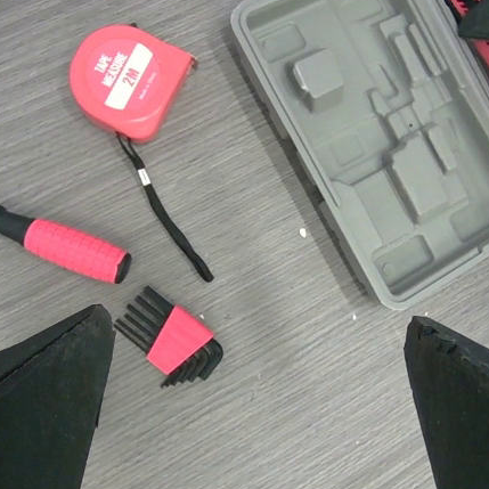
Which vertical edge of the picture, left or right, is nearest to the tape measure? left
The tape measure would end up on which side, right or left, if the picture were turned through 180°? right
